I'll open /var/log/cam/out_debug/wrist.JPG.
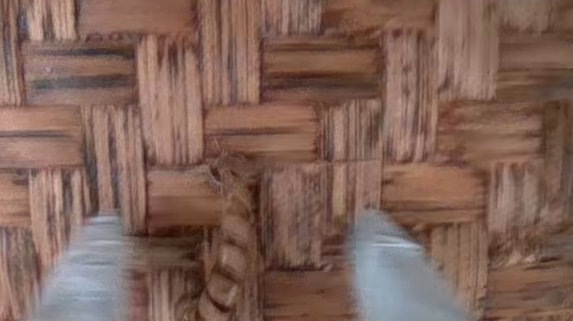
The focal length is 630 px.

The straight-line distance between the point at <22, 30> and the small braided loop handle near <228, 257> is 0.072 m.
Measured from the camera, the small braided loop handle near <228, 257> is 0.155 m away.
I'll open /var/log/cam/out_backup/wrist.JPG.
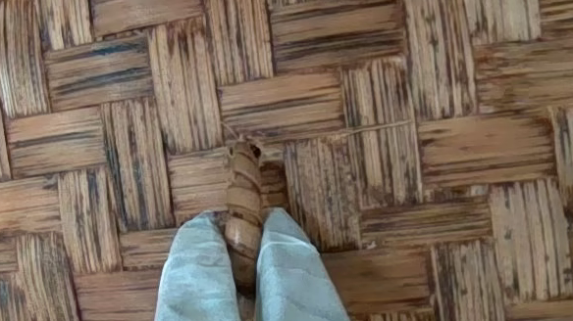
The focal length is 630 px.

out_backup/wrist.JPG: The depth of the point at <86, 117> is 0.164 m.
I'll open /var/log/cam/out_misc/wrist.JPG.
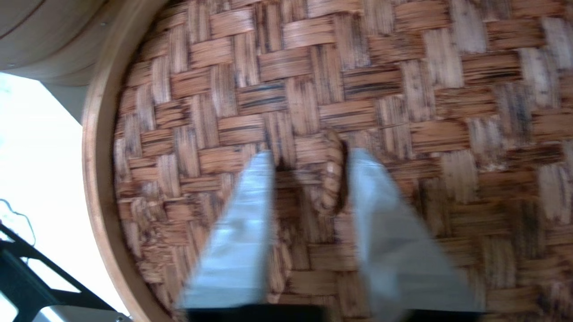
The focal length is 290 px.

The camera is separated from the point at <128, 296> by 0.168 m.
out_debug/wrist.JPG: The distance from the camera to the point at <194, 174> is 0.152 m.
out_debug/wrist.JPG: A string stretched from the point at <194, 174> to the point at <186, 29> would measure 0.033 m.
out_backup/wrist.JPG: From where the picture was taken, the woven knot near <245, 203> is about 0.146 m away.
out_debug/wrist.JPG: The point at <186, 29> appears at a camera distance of 0.147 m.
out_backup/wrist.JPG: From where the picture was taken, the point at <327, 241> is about 0.157 m away.
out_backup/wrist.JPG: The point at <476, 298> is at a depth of 0.157 m.
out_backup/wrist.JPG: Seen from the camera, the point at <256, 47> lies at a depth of 0.158 m.
